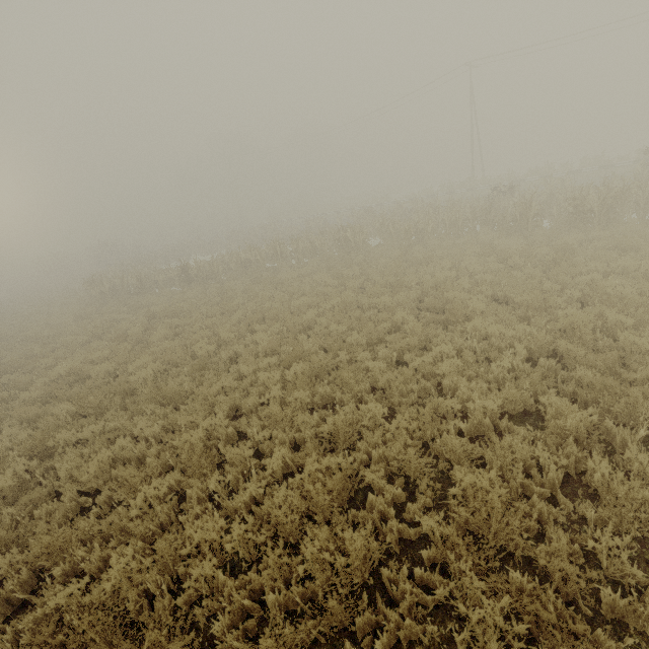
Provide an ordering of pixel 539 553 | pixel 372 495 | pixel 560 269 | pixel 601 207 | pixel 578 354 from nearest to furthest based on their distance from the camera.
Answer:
1. pixel 539 553
2. pixel 372 495
3. pixel 578 354
4. pixel 560 269
5. pixel 601 207

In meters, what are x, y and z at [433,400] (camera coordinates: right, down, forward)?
(2.00, 1.39, 5.95)

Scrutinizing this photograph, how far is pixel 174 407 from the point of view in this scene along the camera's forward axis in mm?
8234

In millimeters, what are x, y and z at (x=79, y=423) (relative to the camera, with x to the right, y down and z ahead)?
(-5802, 2342, 7688)

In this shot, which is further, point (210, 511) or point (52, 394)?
point (52, 394)

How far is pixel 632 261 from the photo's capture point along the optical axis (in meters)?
9.15

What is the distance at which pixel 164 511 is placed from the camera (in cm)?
512

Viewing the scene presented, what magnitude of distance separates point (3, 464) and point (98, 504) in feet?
9.75

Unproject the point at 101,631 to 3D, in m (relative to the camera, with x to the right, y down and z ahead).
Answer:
(-2.61, 3.59, 3.80)

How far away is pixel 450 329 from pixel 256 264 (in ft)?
51.2

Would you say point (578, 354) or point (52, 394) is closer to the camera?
point (578, 354)

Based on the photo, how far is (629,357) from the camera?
6.20m

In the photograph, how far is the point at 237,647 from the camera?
3309 mm

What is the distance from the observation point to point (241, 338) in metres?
10.8

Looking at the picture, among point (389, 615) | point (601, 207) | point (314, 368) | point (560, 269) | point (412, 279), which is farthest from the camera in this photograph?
point (601, 207)

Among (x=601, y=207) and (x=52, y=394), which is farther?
(x=601, y=207)

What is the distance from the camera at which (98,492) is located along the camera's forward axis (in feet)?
20.3

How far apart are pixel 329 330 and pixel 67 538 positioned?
7203 millimetres

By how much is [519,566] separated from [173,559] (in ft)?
14.1

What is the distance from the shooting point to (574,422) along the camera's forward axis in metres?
4.67

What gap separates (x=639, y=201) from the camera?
14.1 m

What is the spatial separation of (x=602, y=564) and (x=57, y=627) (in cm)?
651
